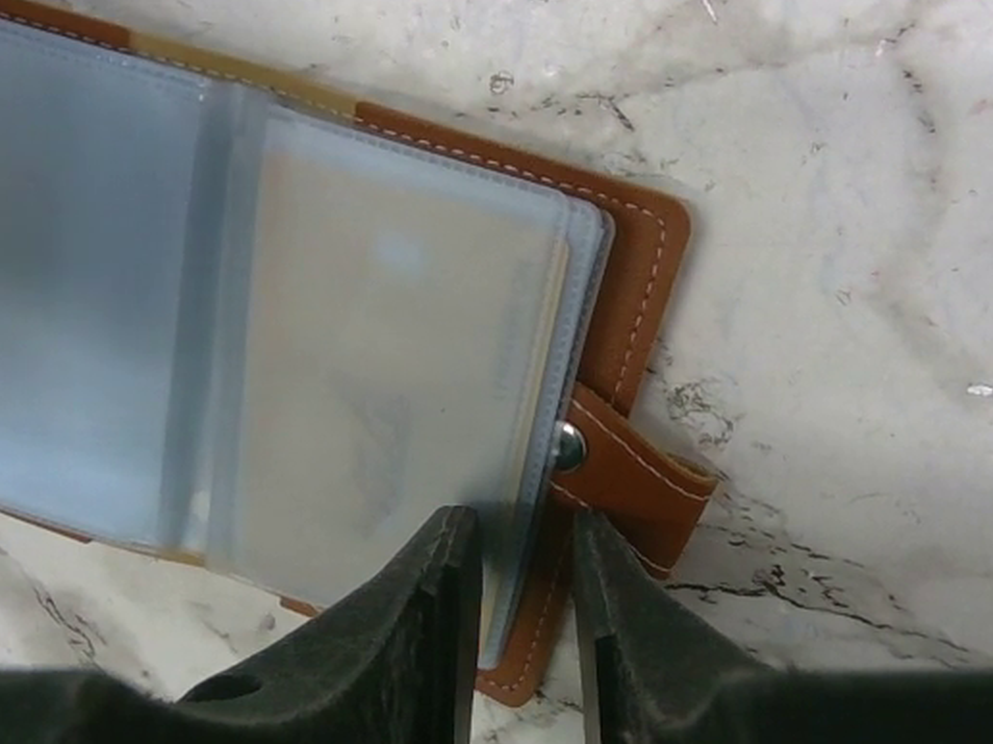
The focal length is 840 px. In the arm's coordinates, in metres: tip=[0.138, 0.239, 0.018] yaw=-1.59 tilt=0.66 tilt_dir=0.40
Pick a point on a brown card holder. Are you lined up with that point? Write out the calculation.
Brown card holder: at (632, 483)
Where the gripper would land if lowered straight down: (526, 527)
Gap right in the picture ≈ 0.019 m
Gap up in the picture ≈ 0.010 m
Picture right, in the arm's axes = (cos(yaw), sin(yaw)) = (cos(-1.59), sin(-1.59)) = (-0.019, -1.000)
Picture up, in the arm's axes = (-sin(yaw), cos(yaw)) = (1.000, -0.019)
Move = gap right × picture right + gap up × picture up = 0.019 × (-0.019, -1.000) + 0.010 × (1.000, -0.019) = (0.010, -0.019) m
Goal = tip + move = (0.138, 0.239) + (0.010, -0.019) = (0.148, 0.220) m
Length of the move = √(0.010² + (-0.019)²) = 0.021 m
Lined up (within 0.02 m)? 0.021 ≥ 0.02, so no
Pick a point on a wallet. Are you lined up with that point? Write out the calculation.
Wallet: at (247, 312)
Where the gripper would land if lowered straight down: (526, 527)
Gap right in the picture ≈ -0.050 m
Gap up in the picture ≈ 0.038 m
Picture right, in the arm's axes = (cos(yaw), sin(yaw)) = (cos(-1.59), sin(-1.59)) = (-0.019, -1.000)
Picture up, in the arm's axes = (-sin(yaw), cos(yaw)) = (1.000, -0.019)
Move = gap right × picture right + gap up × picture up = -0.050 × (-0.019, -1.000) + 0.038 × (1.000, -0.019) = (0.039, 0.049) m
Goal = tip + move = (0.138, 0.239) + (0.039, 0.049) = (0.177, 0.288) m
Length of the move = √(0.039² + 0.049²) = 0.063 m
Lined up (within 0.02 m)? 0.063 ≥ 0.02, so no
